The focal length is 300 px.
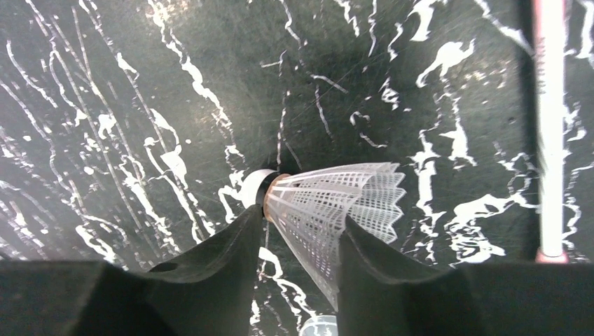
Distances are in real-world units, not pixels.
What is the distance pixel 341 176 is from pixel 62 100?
0.579 ft

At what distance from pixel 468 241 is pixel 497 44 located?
0.103 m

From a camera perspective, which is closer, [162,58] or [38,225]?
[162,58]

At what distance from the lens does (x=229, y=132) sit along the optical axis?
6.47 inches

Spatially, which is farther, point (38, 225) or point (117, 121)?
point (38, 225)

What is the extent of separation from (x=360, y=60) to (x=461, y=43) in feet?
0.123

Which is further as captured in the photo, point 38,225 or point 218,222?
point 38,225

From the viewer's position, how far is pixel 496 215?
149 millimetres

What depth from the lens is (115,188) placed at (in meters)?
0.222

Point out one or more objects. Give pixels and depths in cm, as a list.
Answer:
- white shuttlecock (337, 202): 13.0 cm

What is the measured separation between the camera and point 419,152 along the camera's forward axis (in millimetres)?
141

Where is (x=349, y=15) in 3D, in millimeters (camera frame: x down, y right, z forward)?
(-60, 20, 116)

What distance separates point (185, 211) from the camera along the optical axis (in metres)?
0.214

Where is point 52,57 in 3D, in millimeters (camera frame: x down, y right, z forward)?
(-64, -137, 167)

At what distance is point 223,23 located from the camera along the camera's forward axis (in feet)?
0.430

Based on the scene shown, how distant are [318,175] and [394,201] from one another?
4.4cm

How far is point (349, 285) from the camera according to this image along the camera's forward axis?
0.085 meters

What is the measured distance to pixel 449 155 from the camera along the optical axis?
13.8 centimetres
